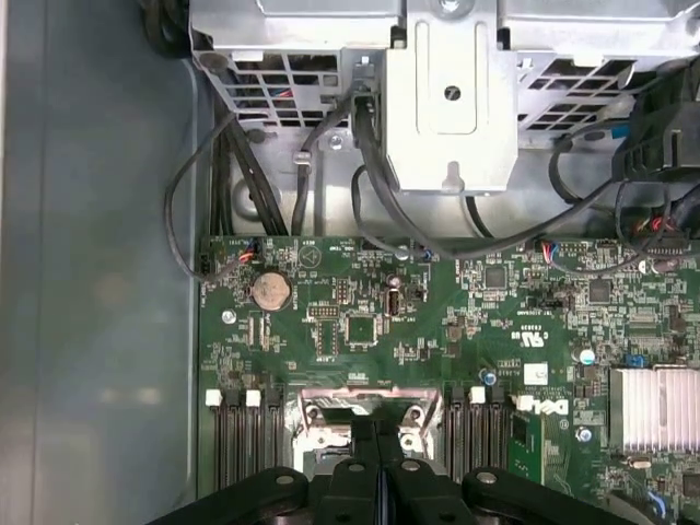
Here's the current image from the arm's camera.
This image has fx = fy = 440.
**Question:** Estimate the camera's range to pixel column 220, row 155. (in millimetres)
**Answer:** 253 millimetres

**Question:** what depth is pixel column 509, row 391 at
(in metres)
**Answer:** 0.236 metres

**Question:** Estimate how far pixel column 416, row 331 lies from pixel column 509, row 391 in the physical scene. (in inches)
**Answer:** 2.4 inches

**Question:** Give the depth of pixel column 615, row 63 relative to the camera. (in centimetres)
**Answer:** 17.1 centimetres

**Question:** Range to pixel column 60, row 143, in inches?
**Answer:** 4.8 inches

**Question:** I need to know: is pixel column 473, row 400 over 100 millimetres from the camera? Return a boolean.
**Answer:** true

